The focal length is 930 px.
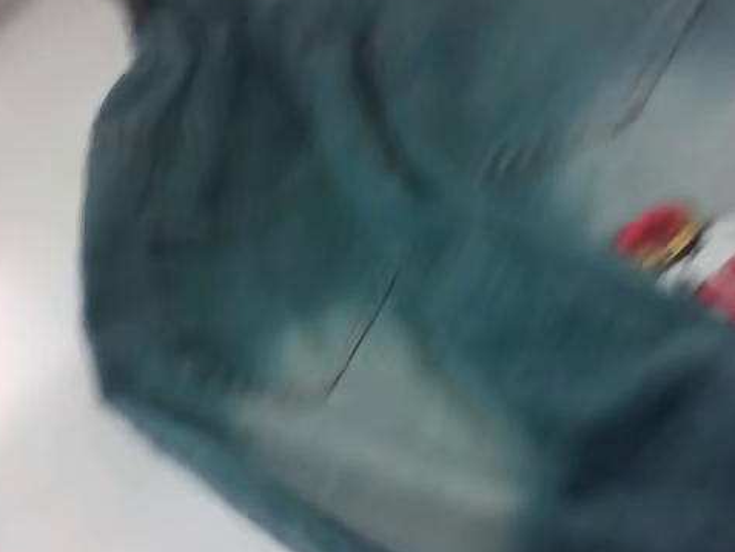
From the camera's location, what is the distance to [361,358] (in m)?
0.364

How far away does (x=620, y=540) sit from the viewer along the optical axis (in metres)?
0.267

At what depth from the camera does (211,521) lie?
355mm

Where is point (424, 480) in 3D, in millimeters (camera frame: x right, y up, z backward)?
(19, -69, -314)

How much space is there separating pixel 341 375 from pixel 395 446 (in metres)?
0.045

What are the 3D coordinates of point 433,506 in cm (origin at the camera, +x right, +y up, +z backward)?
(2.2, -7.6, -30.7)

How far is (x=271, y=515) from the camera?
1.104 ft

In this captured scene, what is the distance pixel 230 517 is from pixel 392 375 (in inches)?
3.22

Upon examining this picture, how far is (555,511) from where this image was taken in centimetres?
28.3

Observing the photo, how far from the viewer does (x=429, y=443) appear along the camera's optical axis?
0.323 metres

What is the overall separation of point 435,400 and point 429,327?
33 millimetres

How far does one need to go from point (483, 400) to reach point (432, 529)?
48mm

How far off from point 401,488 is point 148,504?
119 millimetres

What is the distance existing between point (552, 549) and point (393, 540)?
0.056 meters

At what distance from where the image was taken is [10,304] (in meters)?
0.550

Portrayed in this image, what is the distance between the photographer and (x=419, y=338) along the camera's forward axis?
0.355 m

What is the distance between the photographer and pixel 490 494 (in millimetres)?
299

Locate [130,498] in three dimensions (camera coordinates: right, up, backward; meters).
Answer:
(-0.098, -0.092, -0.386)
